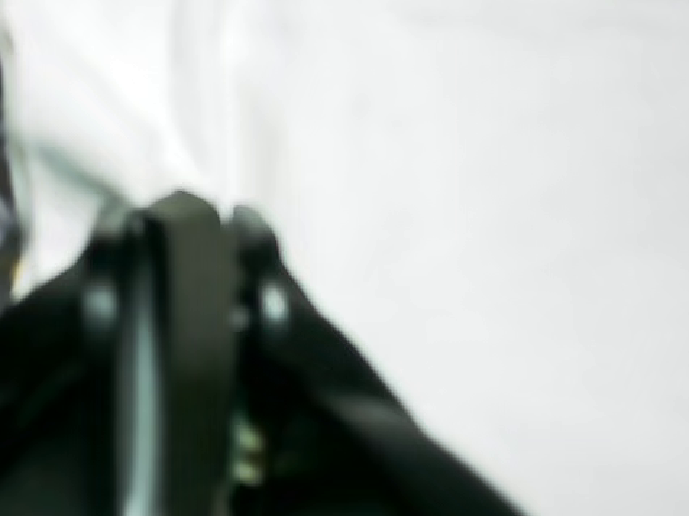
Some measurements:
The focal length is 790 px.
Camera-to-T-shirt at (x=526, y=210) range, in inches? Just the number. 5.6
Camera-to-surface at (x=637, y=390) range, in inches? Just the number. 5.4
Camera-to-surface at (x=501, y=190) range, in inches? Just the number. 5.6
Camera-to-surface at (x=13, y=33) range, in inches? Just the number. 5.1
Camera-to-surface at (x=70, y=122) range, in inches? Just the number. 4.8
Camera-to-surface at (x=491, y=396) range, in inches? Just the number. 5.2
what depth is the surface at (x=500, y=457) at
I need it in inches. Just the number. 5.1
